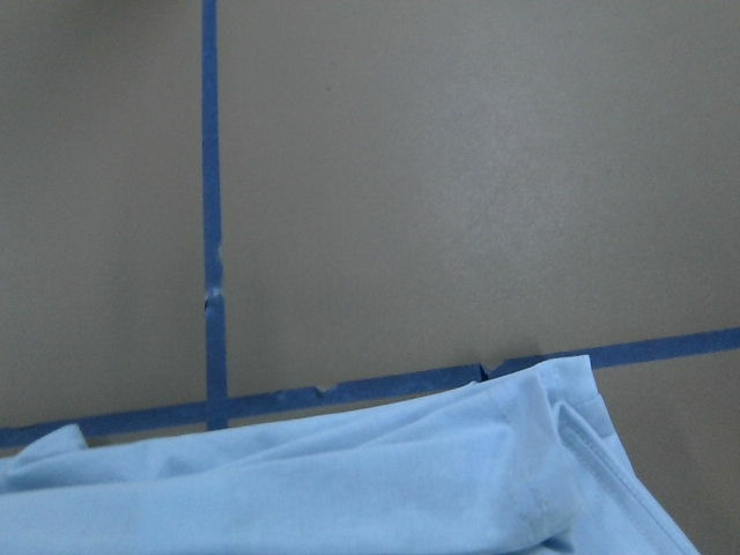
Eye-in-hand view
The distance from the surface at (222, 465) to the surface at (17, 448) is 4 inches.
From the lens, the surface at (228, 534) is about 9 inches away.
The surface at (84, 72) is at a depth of 14 inches.
